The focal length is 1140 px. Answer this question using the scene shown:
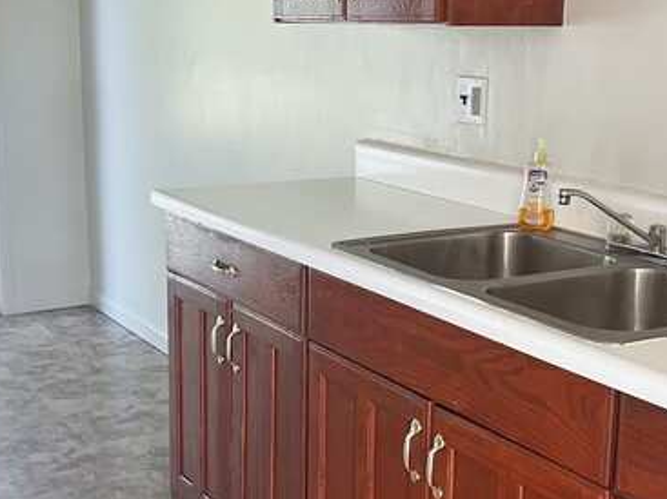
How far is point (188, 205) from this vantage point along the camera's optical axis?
279cm

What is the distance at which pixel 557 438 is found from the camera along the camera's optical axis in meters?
1.70

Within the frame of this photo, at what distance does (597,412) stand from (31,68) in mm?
4058

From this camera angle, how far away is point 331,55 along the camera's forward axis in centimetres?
338

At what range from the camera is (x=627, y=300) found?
214 cm

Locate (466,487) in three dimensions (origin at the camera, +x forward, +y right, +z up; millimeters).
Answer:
(1917, 224, -403)

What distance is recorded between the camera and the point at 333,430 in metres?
2.30

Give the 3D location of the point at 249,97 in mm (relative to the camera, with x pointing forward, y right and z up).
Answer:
(3854, -281, 513)

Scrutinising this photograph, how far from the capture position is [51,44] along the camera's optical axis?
517cm

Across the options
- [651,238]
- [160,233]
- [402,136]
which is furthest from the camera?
[160,233]

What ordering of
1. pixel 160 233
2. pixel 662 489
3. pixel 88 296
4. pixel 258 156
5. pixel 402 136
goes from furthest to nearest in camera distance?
pixel 88 296 > pixel 160 233 > pixel 258 156 > pixel 402 136 > pixel 662 489

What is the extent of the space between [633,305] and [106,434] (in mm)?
2166

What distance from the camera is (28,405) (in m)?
4.05

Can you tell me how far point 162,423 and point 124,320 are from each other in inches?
49.5

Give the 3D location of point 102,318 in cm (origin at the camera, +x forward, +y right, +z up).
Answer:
(522, -106, -32)

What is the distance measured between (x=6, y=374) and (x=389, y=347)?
270 cm

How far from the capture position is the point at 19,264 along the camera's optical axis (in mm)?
5266

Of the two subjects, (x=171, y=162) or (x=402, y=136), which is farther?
(x=171, y=162)

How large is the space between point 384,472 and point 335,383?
225 mm

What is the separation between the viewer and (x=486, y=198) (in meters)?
2.70

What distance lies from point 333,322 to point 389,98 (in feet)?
3.39

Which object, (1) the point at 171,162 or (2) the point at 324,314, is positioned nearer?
(2) the point at 324,314

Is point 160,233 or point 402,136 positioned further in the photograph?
point 160,233
